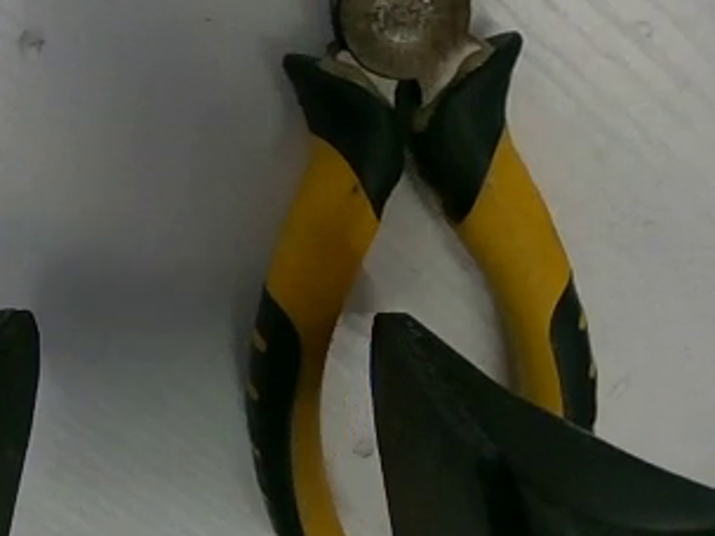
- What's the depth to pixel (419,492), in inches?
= 4.4
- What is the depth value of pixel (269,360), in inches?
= 5.9
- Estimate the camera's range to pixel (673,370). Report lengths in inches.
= 7.0
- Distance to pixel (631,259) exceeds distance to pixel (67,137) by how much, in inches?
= 1.0
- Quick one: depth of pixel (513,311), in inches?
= 6.0
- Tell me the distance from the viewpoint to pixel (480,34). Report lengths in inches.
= 5.7
